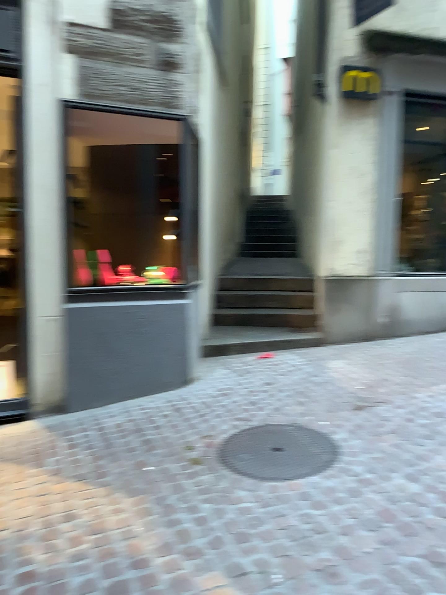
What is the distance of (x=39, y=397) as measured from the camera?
12.5 ft

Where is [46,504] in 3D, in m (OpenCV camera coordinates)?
(-0.89, 1.08, 2.51)

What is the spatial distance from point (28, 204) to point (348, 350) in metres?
3.21

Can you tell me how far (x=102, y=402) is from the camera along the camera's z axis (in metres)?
3.95

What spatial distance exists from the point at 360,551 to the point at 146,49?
378 centimetres

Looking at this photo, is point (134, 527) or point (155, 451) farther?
point (155, 451)

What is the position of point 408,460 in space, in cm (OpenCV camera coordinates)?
(103, 93, 273)

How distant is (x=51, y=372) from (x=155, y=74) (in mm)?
2519

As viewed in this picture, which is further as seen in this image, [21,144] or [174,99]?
[174,99]

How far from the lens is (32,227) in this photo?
3682 millimetres

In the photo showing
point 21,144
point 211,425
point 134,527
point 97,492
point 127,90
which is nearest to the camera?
point 134,527

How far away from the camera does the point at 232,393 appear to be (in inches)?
155

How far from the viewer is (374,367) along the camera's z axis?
171 inches

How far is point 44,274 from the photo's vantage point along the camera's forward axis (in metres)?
3.77

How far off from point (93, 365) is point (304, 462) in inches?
75.8

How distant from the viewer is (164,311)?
4172 mm

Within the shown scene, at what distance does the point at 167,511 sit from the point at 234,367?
2293mm

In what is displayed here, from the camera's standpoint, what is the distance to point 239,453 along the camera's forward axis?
2914mm

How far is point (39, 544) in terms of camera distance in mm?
2186

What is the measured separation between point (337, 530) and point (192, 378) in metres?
2.36

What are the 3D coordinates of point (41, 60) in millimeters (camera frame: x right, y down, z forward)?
(-1327, -1697, 3645)

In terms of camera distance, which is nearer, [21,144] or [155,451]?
[155,451]

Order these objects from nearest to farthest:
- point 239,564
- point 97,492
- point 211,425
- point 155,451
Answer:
point 239,564 → point 97,492 → point 155,451 → point 211,425
